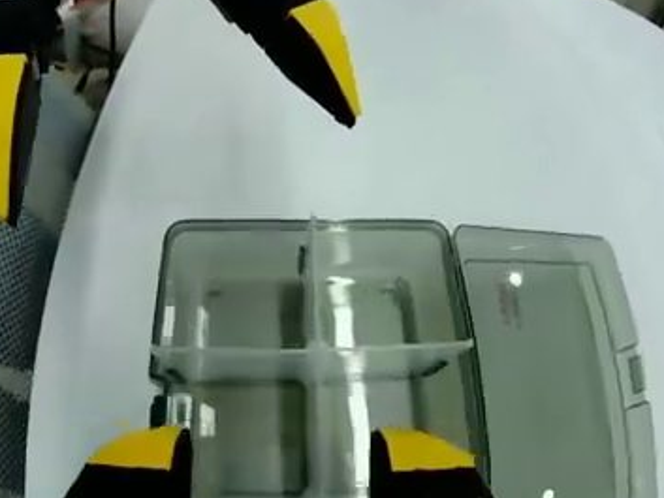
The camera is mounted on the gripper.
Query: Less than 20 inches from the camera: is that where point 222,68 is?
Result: Yes
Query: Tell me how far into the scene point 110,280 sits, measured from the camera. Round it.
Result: It's roughly 7 inches from the lens.
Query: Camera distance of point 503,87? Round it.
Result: Approximately 12 inches.
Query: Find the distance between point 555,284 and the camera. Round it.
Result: It's about 7 inches away.
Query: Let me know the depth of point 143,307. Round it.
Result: Looks like 7 inches.
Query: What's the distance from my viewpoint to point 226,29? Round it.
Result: I'd say 12 inches.
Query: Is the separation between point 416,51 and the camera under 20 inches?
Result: Yes
